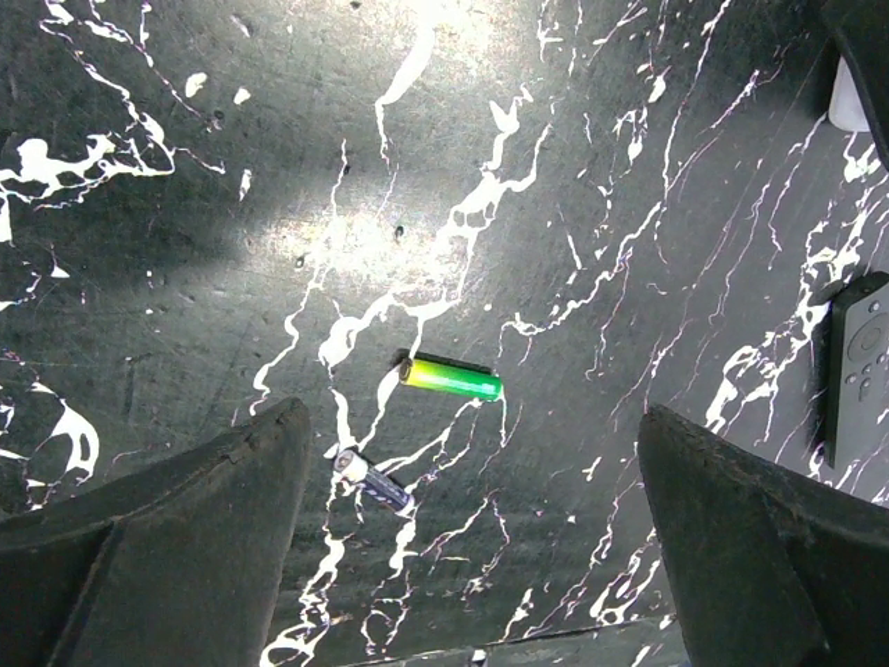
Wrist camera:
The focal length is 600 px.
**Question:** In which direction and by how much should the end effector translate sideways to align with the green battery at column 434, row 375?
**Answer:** left by 16mm

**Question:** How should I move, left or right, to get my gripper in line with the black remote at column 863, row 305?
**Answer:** right

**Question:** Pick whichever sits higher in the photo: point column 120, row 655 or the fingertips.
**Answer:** the fingertips

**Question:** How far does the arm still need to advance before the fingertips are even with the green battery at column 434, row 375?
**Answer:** 53mm

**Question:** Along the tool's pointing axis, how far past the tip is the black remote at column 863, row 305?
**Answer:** 139mm

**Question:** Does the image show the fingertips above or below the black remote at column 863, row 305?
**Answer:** below

